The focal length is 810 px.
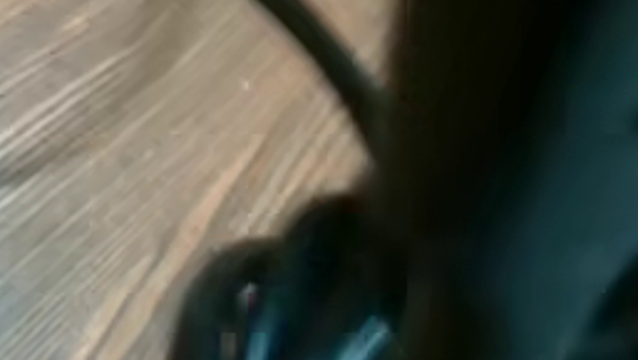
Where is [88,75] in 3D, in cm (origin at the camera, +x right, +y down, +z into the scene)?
(-10.1, -4.5, 35.2)

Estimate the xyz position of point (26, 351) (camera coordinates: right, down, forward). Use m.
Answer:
(-0.112, 0.065, 0.296)

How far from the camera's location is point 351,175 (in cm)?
41.0

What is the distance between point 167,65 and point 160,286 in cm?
10.6

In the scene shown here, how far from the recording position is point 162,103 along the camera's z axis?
36.8 centimetres

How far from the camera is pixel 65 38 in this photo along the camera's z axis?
1.158 feet

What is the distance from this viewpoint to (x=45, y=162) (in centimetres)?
32.7

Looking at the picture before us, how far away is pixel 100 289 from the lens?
0.321 metres

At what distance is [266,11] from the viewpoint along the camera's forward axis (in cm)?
41.9

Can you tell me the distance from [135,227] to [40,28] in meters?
0.096

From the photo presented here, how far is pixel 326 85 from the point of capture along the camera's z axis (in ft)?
1.389

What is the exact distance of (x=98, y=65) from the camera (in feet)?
1.171

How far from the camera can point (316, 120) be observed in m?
0.411

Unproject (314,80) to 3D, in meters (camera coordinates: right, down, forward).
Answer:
(-0.003, -0.050, 0.420)

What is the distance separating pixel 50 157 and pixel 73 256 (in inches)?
1.70
